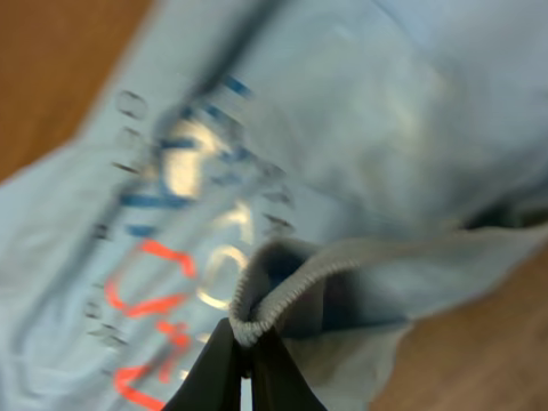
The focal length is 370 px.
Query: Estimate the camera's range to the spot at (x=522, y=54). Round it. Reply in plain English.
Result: The spot at (x=522, y=54) sits about 6 inches away.
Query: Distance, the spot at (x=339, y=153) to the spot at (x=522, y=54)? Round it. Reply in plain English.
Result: Close to 3 inches.
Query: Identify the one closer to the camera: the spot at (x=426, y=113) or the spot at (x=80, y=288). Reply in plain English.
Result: The spot at (x=426, y=113) is closest.
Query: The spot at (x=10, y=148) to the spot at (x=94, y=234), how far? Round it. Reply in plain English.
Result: approx 4 inches
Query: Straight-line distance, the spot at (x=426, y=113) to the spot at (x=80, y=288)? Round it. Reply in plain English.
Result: About 9 inches apart.
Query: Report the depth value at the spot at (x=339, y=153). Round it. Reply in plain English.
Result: 7 inches or so.
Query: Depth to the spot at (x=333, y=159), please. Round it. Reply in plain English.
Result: 7 inches, roughly.
